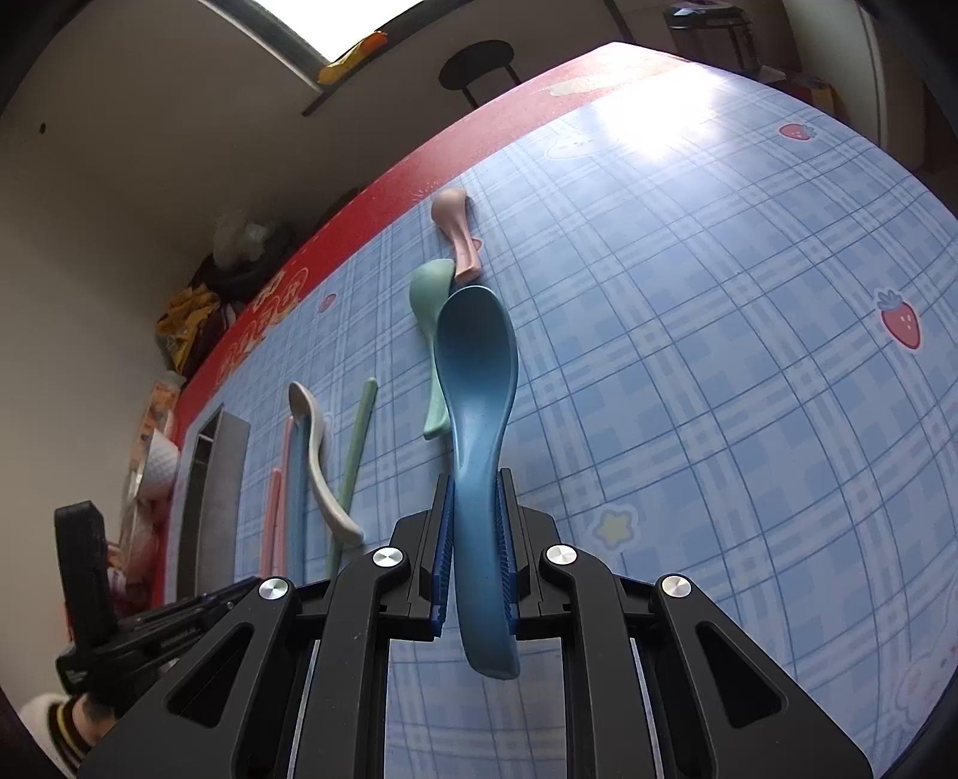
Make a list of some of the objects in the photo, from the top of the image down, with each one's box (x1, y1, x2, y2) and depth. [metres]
pink spoon: [431, 188, 481, 283], 0.263 m
green spoon: [409, 259, 456, 440], 0.224 m
yellow bag: [155, 285, 220, 374], 0.902 m
green chopstick: [326, 378, 378, 579], 0.233 m
white spoon: [289, 382, 364, 546], 0.256 m
pink chopstick: [272, 415, 294, 576], 0.228 m
pink chopstick: [259, 468, 282, 578], 0.262 m

